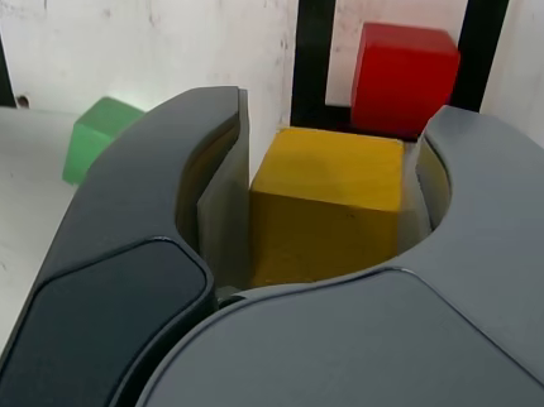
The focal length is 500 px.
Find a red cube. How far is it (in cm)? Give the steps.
Location: (408, 65)
Opposite edges: (356, 72), (452, 89)
Size in pixels = sqrt((452 - 356)^2 + (89 - 72)^2) = 97 px
Real size: about 4.0 cm
Depth = focal length * real size / size in pixels = 500 * 4.0 / 97 = 20.6 cm
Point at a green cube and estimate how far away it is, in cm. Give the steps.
Location: (104, 121)
Opposite edges: (63, 168), (123, 103)
Size in pixels = sqrt((123 - 63)^2 + (168 - 103)^2) = 88 px
Real size: about 5.0 cm
Depth = focal length * real size / size in pixels = 500 * 5.0 / 88 = 28.4 cm
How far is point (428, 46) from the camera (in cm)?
21.0
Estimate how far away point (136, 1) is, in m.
0.260
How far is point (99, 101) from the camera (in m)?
0.283
